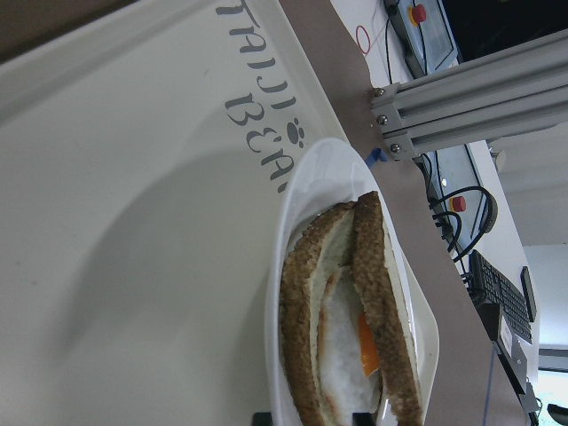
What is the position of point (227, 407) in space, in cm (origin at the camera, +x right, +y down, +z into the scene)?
(-2.9, 10.0, 21.4)

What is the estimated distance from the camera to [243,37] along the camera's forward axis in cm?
25.9

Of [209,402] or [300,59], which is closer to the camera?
[209,402]

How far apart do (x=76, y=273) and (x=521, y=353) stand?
3.089 feet

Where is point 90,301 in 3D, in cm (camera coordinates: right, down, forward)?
(-7.9, 3.5, 16.8)

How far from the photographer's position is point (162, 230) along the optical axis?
0.649 ft

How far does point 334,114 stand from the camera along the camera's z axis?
31.4cm

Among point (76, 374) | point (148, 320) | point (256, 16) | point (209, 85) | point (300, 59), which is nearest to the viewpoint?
point (76, 374)

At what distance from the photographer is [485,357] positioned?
0.559 metres

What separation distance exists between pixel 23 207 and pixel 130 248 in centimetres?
4.5

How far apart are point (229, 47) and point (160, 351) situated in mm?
176

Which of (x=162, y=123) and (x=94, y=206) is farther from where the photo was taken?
(x=162, y=123)

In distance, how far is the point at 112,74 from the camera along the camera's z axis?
188mm

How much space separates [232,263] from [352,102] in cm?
19.6

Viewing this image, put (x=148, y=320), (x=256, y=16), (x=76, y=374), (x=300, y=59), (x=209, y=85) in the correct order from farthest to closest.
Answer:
(x=300, y=59)
(x=256, y=16)
(x=209, y=85)
(x=148, y=320)
(x=76, y=374)

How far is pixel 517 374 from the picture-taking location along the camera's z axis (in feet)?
2.620

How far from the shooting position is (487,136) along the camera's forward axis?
1.143ft

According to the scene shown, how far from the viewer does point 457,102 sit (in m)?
0.334

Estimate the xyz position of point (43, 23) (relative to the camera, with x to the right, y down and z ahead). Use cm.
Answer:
(-9.8, -7.8, 16.6)

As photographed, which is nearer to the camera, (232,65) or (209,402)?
(209,402)

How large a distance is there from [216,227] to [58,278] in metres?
0.084

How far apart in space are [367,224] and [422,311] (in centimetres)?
21.4

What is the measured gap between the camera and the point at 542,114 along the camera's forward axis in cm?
31.5
